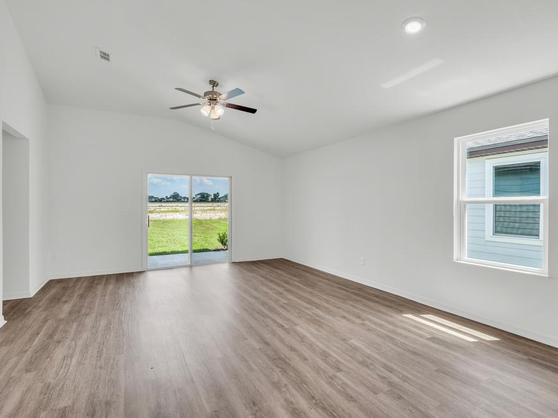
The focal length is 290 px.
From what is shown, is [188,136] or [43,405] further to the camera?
[188,136]

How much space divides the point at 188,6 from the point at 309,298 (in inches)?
149

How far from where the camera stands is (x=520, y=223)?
10.3 ft

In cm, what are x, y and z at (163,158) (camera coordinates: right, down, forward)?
(-247, -109, 619)

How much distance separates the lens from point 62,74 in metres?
4.29

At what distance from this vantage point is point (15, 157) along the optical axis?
4.04 meters

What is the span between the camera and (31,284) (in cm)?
433

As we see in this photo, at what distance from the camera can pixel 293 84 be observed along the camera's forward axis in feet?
12.5

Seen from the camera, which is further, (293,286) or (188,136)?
(188,136)

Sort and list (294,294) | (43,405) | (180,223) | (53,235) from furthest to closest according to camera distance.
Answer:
(180,223) → (53,235) → (294,294) → (43,405)

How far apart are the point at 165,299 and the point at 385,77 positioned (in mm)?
4096

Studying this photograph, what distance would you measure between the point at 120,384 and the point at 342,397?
163cm

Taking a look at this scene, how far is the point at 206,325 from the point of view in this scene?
327cm

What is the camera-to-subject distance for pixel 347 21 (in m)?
2.50

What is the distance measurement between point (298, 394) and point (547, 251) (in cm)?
279

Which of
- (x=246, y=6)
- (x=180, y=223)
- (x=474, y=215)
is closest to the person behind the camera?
(x=246, y=6)

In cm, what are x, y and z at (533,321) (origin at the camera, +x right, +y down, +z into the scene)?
(256, 113, 289)

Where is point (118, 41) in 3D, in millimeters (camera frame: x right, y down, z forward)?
(-1901, -1990, 3419)

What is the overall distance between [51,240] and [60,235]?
0.17 meters

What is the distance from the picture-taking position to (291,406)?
1920 mm

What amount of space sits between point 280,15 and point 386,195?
3.01 m

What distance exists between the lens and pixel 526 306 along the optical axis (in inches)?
116
